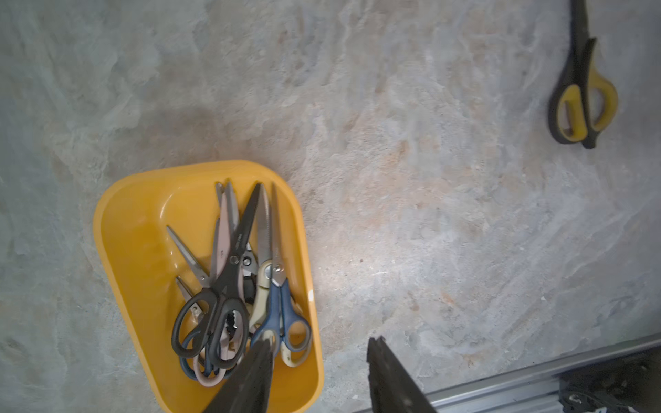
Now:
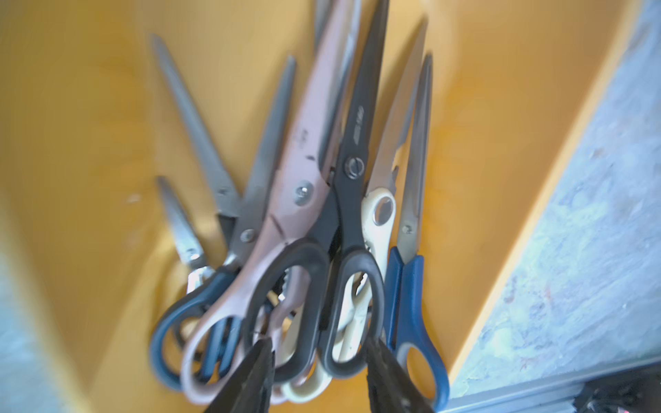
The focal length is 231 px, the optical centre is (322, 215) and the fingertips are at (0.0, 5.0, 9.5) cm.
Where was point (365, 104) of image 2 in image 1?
[242, 232]
